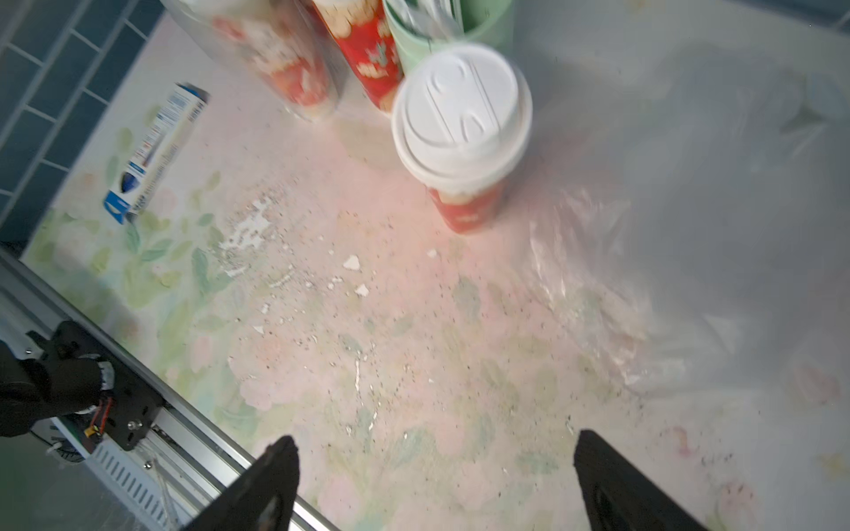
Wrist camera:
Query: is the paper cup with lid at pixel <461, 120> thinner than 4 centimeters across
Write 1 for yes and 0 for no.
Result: 0
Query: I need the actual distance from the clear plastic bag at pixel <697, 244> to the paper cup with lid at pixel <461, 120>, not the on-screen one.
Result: It's about 30.5 centimeters.
